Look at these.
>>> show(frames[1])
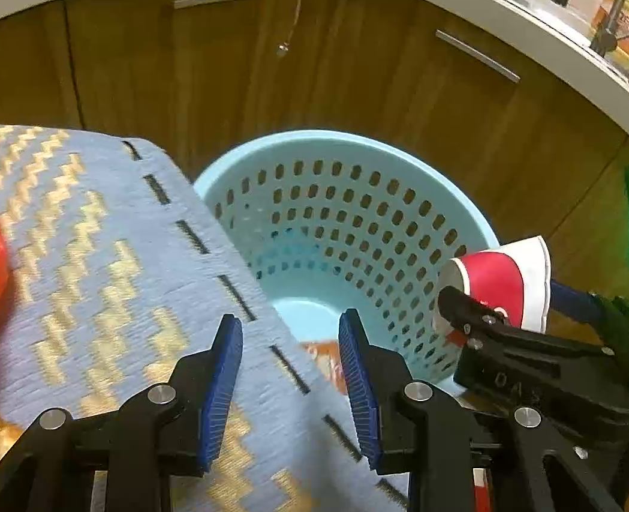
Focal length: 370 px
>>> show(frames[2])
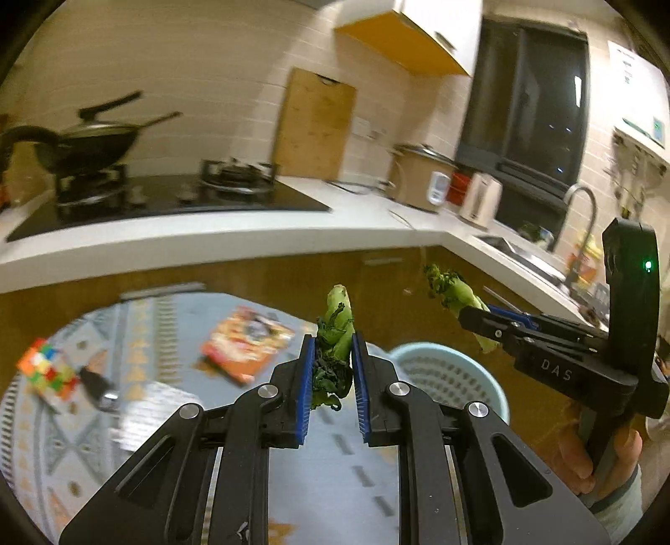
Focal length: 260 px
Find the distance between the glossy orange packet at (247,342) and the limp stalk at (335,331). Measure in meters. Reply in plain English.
roughly 0.224 m
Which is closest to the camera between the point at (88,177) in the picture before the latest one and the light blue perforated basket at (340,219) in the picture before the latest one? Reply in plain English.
The point at (88,177) in the picture before the latest one, I think.
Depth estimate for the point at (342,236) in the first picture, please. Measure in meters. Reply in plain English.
0.439 m.
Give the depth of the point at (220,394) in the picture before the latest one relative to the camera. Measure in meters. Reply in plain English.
Depth: 0.090 m.
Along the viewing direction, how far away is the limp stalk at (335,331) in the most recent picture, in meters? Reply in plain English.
Roughly 0.110 m.
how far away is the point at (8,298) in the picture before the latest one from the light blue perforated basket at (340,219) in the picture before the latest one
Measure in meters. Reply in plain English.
My estimate is 0.348 m.
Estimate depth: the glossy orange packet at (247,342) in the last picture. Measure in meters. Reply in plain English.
The camera is 0.299 m from the glossy orange packet at (247,342) in the last picture.
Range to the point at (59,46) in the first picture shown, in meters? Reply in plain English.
It's 0.267 m away.
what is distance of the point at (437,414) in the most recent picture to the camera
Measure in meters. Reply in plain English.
0.063 m, roughly.
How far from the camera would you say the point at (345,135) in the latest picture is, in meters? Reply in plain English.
Roughly 0.987 m from the viewpoint.
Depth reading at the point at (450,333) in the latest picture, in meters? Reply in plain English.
The depth is 0.769 m.
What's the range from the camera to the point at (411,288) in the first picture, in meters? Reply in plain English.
About 0.407 m from the camera.
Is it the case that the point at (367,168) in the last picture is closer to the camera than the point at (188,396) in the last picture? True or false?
false
